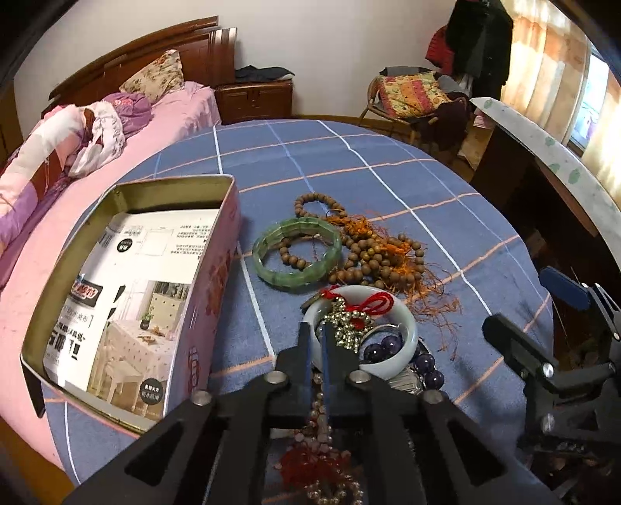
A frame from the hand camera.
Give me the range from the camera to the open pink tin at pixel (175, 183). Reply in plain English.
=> Relative to the camera, the open pink tin at pixel (175, 183) sits at a depth of 18.3 cm.
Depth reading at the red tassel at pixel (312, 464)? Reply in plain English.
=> From the lens, the red tassel at pixel (312, 464) is about 9.6 cm away.
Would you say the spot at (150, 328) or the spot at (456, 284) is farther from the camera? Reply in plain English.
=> Of the two, the spot at (150, 328) and the spot at (456, 284), the farther is the spot at (456, 284).
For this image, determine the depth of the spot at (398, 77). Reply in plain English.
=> Seen from the camera, the spot at (398, 77) lies at a depth of 108.2 cm.
